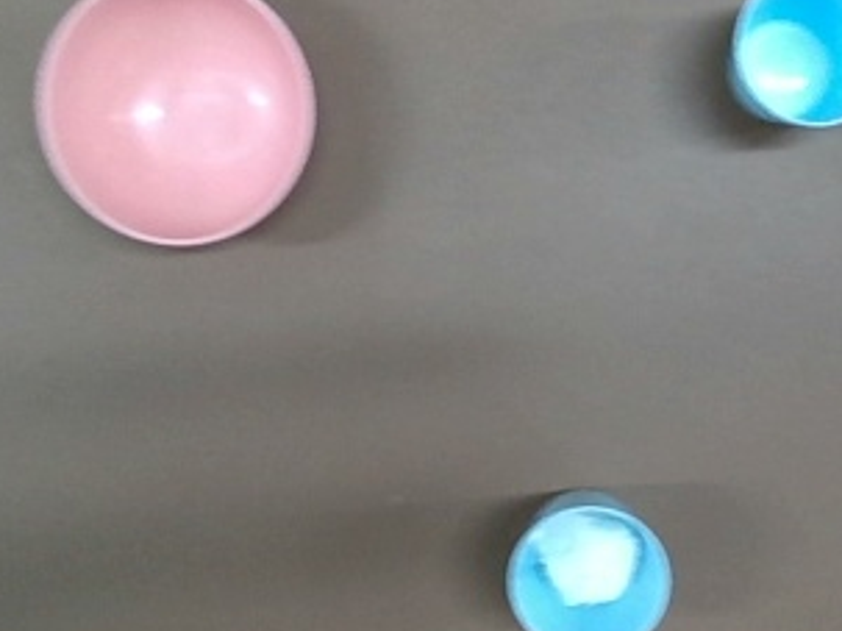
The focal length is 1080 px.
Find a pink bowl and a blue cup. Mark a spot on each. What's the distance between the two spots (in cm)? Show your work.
Pink bowl: at (173, 98), depth ≈ 56.7 cm
Blue cup: at (821, 29), depth ≈ 56.5 cm
Difference in the image plane ≈ 34.4 cm
Depth difference = 56.7 - 56.5 = 0.2 cm
Straight-line distance = √(difference in the image plane² + depth difference²) = √(34.4² + 0.2²) = 34.4 cm
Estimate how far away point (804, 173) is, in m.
0.588
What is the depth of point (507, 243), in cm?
59.1
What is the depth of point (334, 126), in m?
0.583
